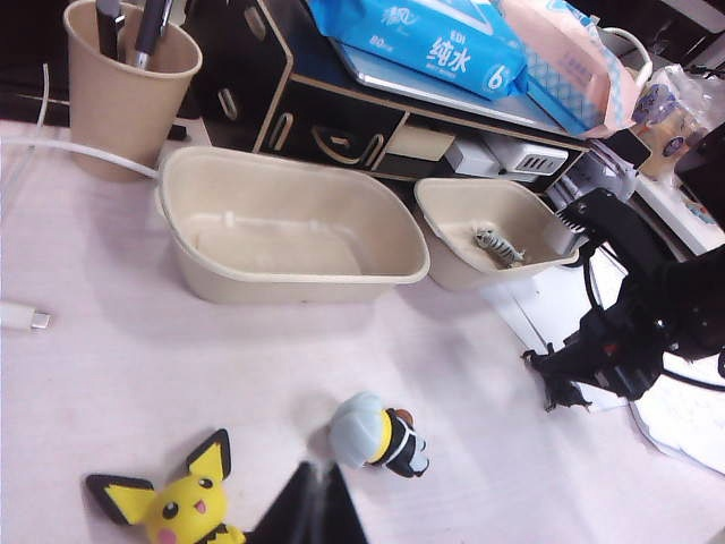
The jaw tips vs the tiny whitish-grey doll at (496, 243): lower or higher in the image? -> Lower.
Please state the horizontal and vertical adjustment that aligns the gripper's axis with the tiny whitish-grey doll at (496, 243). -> Right: 127 millimeters, down: 139 millimeters.
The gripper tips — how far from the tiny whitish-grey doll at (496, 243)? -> 435 millimeters.
